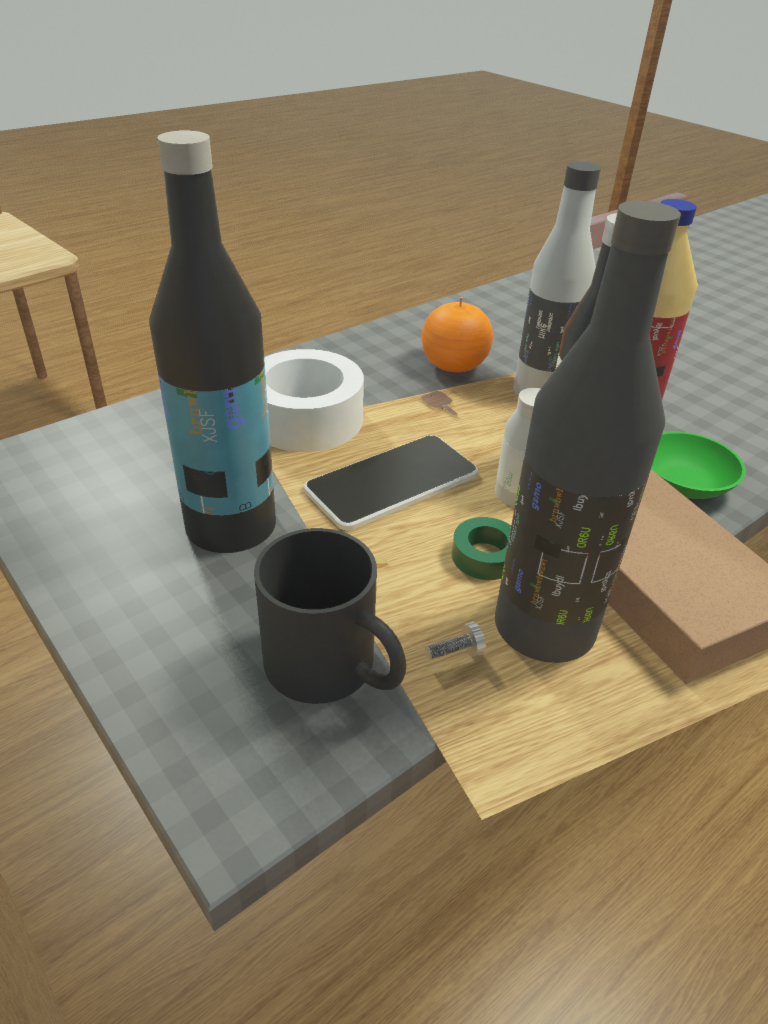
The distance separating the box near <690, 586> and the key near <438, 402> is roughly thirty-four centimetres.
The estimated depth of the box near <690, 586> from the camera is fifty-five centimetres.
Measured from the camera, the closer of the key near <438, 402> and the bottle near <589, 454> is the bottle.
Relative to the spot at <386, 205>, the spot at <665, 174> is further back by fifty-three centimetres.
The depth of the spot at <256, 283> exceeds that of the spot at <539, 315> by one hundred ninety-nine centimetres.
